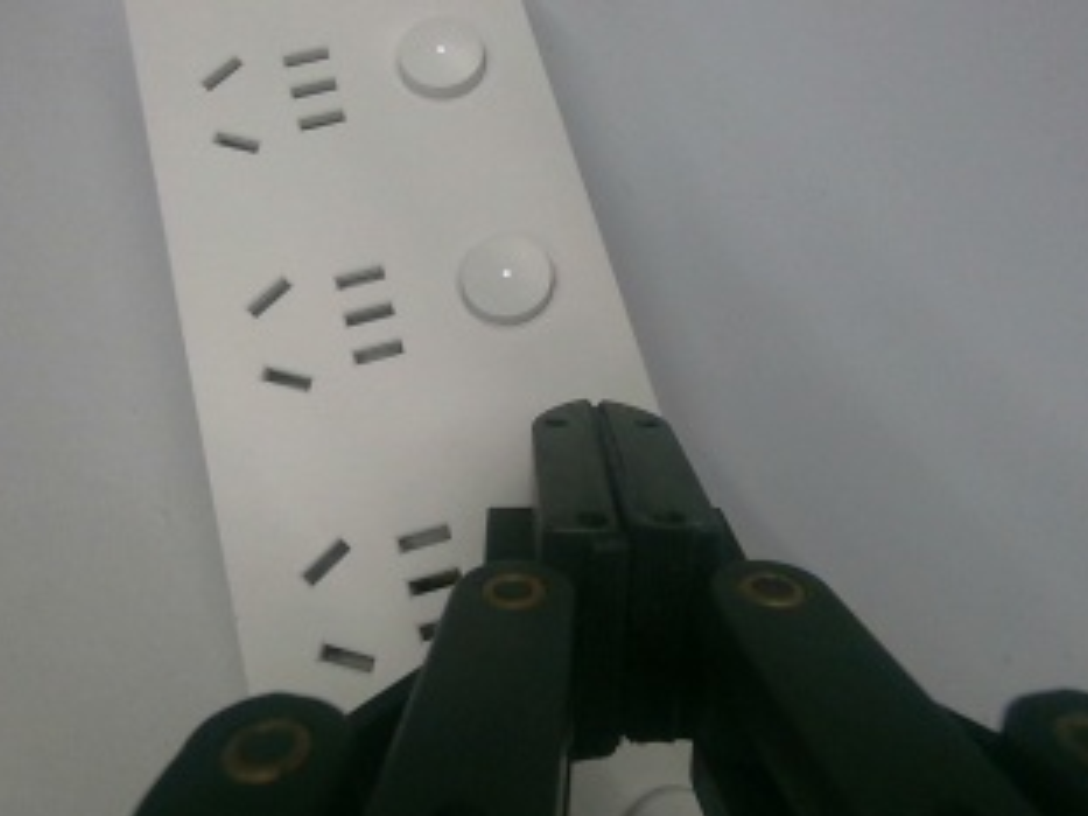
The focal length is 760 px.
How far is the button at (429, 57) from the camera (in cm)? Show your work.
Actual span ≈ 1.4 cm
Edges: (400, 57), (484, 57)
Span in pixels = 484 - 400 = 84 px
Depth = focal length · actual span / span in pixels = 760 · 1.4 / 84 = 12.7 cm
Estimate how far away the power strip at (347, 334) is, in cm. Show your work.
Actual span ≈ 6.5 cm
Edges: (189, 363), (615, 285)
Span in pixels = √((615 - 189)² + (363 - 285)²) = 433 px
Depth = focal length · actual span / span in pixels = 760 · 6.5 / 433 = 11.4 cm
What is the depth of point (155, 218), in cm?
15.3
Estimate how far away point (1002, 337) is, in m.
0.149
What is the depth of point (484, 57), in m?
0.126
